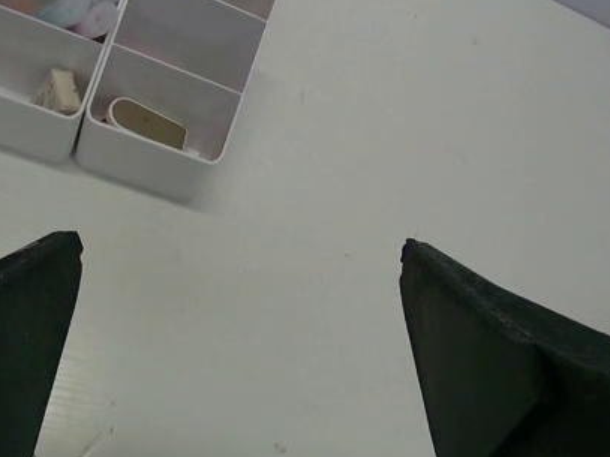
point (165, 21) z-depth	0.405 m
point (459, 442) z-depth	0.108 m
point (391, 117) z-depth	0.578 m
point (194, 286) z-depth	0.429 m
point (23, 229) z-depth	0.387 m
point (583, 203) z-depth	0.659 m
